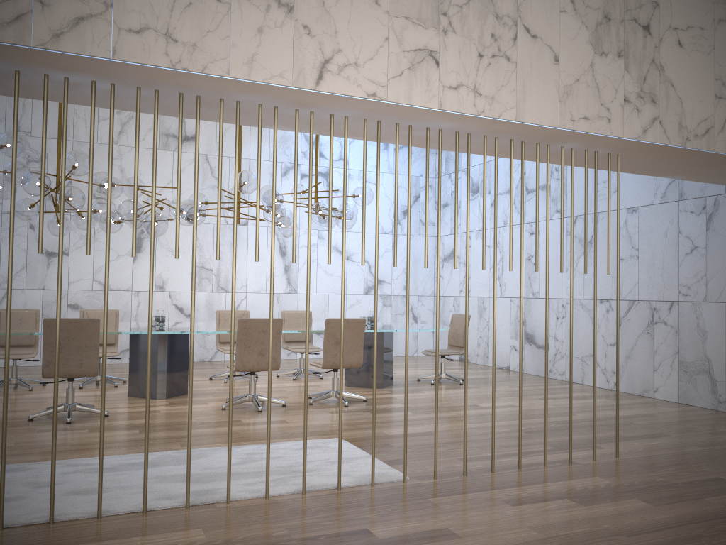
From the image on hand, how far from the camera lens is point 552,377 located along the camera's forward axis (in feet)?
32.3

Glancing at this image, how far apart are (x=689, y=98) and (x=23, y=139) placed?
6.63 m

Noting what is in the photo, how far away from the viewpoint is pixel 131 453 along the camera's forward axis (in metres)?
4.92

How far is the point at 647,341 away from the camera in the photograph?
8193mm

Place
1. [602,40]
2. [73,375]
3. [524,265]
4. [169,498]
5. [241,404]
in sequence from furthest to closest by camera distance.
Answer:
[524,265]
[241,404]
[73,375]
[602,40]
[169,498]

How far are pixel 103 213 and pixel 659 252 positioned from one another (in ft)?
22.2

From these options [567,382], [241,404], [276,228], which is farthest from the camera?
[567,382]

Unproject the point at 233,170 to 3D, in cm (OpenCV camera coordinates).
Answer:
(-239, -188, 1162)

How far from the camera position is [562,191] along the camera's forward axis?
4878mm

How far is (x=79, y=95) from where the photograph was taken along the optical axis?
13.1 feet

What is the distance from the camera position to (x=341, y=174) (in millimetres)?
12485

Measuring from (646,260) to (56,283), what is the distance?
906 centimetres

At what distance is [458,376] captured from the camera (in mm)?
9369

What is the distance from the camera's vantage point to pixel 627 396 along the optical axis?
821 cm

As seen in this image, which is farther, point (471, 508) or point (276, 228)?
point (276, 228)

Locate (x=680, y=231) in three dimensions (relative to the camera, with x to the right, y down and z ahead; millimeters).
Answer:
(3932, -505, 7792)

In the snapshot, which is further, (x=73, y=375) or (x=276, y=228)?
(x=276, y=228)

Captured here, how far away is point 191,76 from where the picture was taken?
359 centimetres

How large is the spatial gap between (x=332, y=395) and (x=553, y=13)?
4.69 meters

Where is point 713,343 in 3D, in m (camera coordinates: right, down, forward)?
(4.09, 0.83, 7.33)

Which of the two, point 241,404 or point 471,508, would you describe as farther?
point 241,404

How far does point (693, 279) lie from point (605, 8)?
4147 millimetres

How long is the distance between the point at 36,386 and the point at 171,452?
4.26 meters
